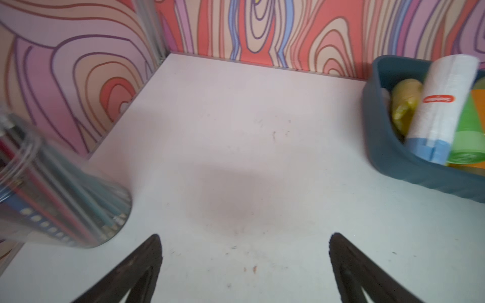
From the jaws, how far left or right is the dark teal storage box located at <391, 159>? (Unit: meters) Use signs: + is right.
0.21
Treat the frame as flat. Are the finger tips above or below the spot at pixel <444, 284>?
above
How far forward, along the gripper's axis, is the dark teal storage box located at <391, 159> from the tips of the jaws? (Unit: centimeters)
15
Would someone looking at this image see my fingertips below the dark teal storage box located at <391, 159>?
yes
